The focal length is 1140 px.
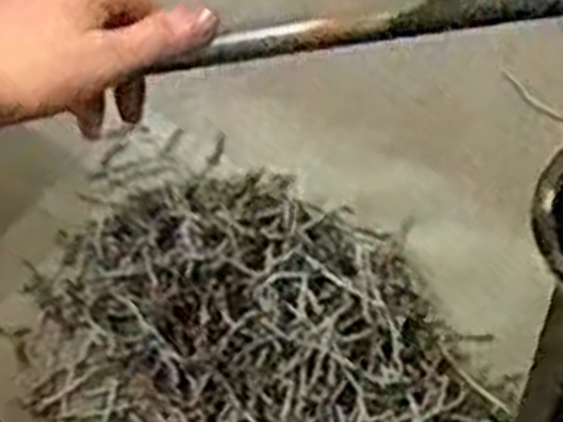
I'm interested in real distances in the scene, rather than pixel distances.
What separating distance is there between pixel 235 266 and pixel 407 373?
0.243 metres

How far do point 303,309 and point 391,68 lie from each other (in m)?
0.460

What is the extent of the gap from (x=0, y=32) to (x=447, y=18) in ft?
0.637

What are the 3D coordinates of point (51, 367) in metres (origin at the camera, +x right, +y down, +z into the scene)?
(-0.285, 0.197, 1.453)

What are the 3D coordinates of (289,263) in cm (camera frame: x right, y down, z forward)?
(1.0, 6.3, 137.2)

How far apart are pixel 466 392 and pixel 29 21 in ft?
3.228

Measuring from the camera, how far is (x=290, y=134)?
5.407ft

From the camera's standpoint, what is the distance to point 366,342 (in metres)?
1.340

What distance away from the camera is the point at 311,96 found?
5.341 feet

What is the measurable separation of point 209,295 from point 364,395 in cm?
22.8

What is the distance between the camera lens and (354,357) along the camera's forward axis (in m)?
1.322

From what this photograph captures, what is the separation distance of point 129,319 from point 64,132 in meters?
0.260

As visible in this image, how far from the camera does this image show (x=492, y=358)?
1.428 m

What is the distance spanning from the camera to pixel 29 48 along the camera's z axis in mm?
498

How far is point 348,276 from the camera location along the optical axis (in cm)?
139.8

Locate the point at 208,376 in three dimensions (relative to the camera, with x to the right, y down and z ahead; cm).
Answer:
(-8.8, 20.1, 138.9)

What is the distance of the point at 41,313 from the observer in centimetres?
148.9

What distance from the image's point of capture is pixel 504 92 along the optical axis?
169.6 centimetres
